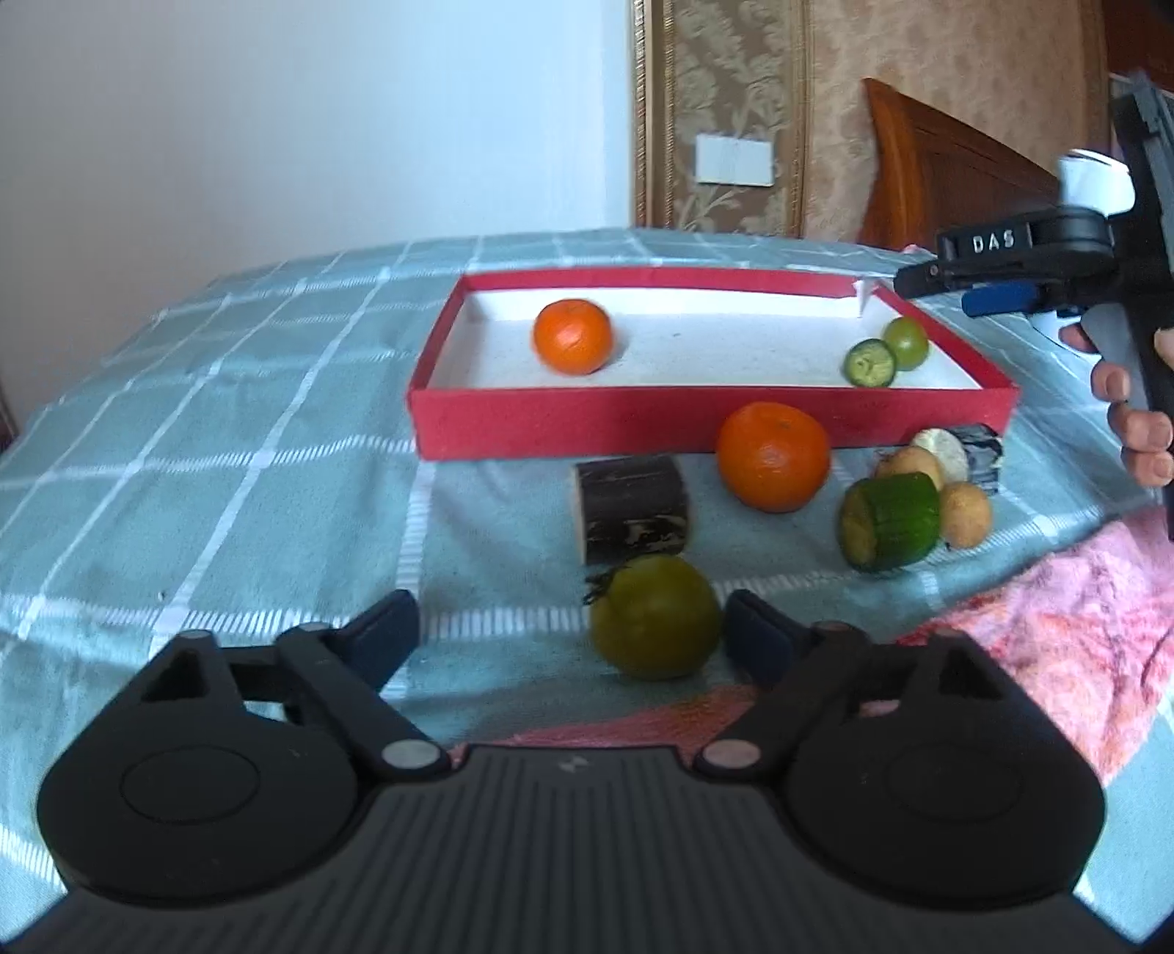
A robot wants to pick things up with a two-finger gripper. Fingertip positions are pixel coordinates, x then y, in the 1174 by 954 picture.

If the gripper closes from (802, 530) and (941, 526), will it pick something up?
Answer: Yes

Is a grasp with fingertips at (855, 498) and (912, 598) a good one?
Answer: Yes

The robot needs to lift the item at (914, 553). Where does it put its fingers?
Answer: [[792, 544], [949, 522]]

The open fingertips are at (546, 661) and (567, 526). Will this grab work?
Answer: No

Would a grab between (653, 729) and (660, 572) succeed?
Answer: Yes

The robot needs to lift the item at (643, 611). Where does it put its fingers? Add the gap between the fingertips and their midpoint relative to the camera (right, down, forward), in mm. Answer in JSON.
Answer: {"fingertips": [[561, 582], [763, 708]], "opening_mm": 70, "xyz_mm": [23, 49, 143]}

